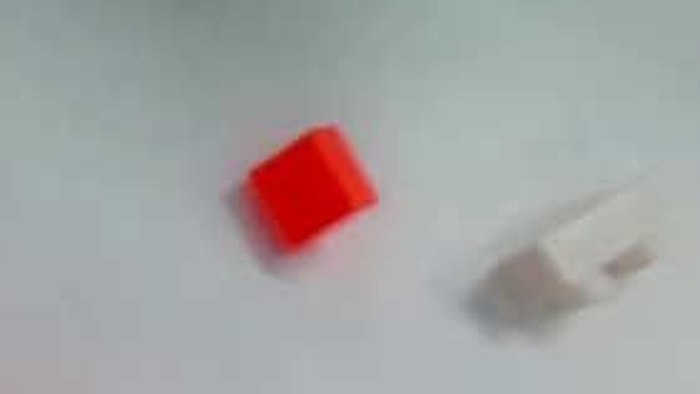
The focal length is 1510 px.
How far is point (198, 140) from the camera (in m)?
0.261
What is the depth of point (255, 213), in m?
0.258
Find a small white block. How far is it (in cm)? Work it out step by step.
Position in the image: (576, 268)
Edges: (527, 299), (662, 209)
Size in the image = sqrt((662 - 527)^2 + (299 - 209)^2) = 162 px
Physical size: about 2.9 cm
Depth = focal length * physical size / size in the image = 1510 * 2.9 / 162 = 27.0 cm
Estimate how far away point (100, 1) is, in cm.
26.7
